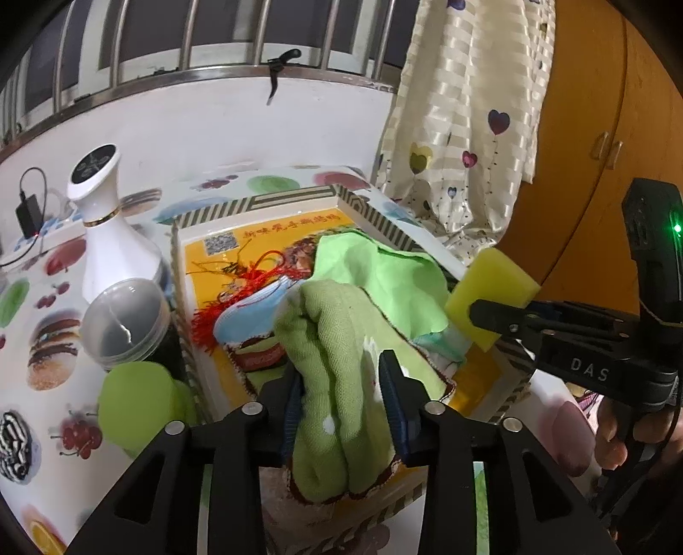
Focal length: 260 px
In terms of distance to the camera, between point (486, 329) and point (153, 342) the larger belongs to point (486, 329).
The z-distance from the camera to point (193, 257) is 25.2 centimetres.
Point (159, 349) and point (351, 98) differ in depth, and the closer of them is point (159, 349).
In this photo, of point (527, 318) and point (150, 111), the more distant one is point (150, 111).
